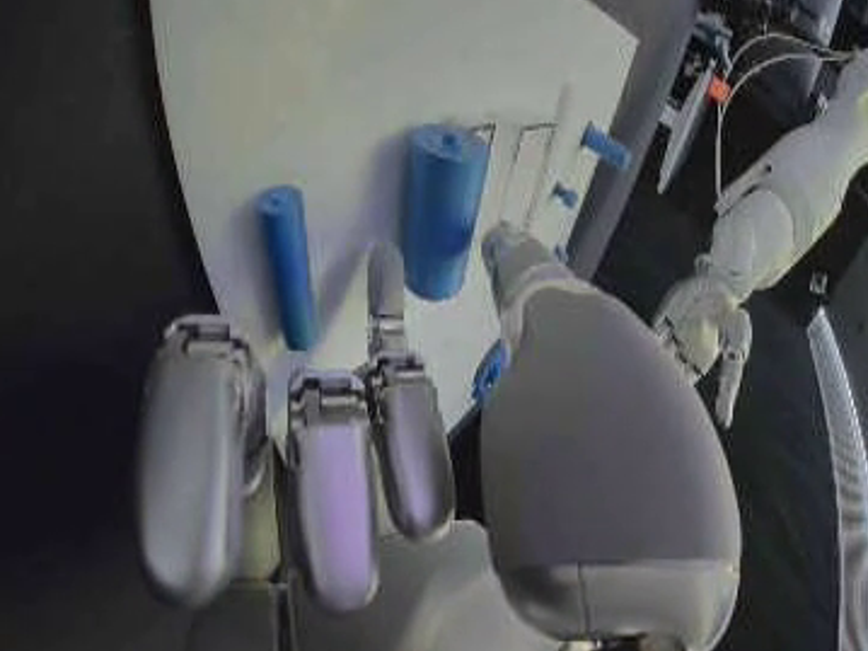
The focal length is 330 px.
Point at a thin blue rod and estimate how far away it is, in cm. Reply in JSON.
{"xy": [286, 264], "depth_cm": 9.3}
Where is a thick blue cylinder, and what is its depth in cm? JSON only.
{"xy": [443, 209], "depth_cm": 12.4}
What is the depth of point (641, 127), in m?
0.45
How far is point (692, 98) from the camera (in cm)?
113.2
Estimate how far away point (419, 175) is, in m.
0.12
